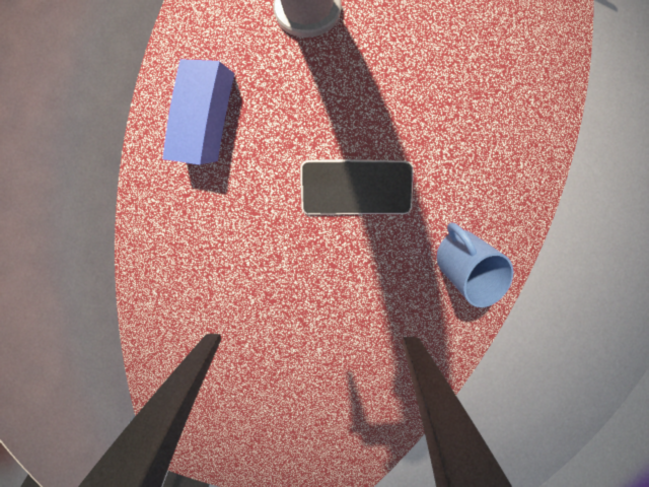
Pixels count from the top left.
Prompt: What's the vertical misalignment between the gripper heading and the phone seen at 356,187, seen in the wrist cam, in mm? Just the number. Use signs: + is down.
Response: -10

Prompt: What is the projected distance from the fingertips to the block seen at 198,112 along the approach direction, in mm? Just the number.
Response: 233

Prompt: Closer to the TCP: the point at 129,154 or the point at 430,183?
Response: point at 430,183

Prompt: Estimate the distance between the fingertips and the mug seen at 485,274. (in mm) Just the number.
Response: 373

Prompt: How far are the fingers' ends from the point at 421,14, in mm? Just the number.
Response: 436

